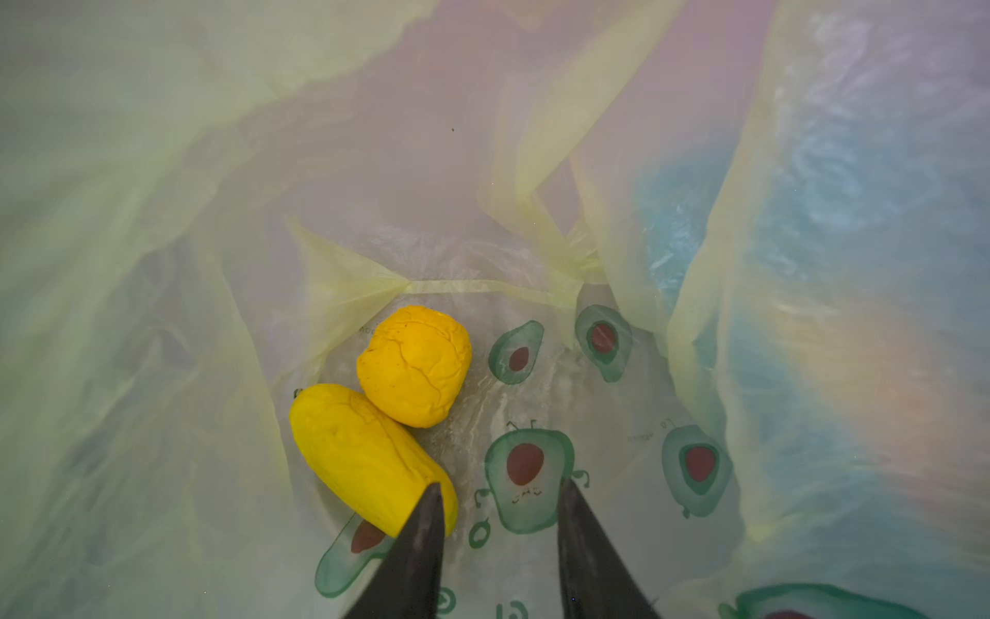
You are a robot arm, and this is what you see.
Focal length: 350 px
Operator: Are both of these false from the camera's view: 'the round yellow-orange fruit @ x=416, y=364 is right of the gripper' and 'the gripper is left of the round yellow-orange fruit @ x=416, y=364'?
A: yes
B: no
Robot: A
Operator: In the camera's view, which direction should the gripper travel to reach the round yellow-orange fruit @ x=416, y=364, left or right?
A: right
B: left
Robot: B
